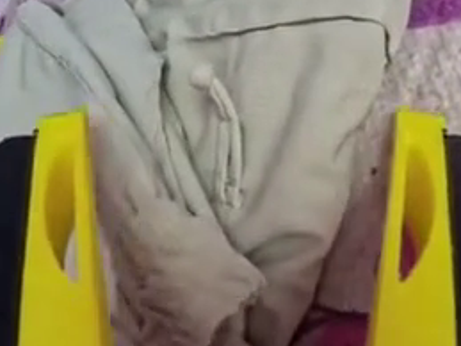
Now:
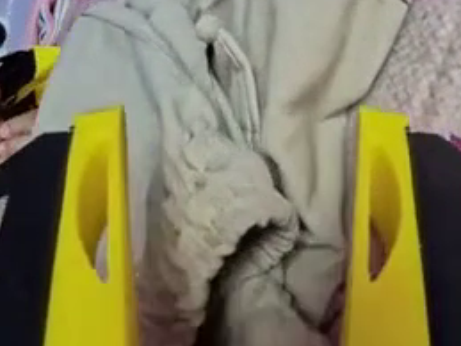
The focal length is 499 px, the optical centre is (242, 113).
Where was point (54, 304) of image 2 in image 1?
moved
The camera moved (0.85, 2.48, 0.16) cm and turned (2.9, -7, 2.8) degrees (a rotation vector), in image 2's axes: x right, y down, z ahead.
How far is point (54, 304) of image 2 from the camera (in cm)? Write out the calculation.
Match in image 1: it moved, so can't triangulate
Estimated depth ≈ 7.2 cm
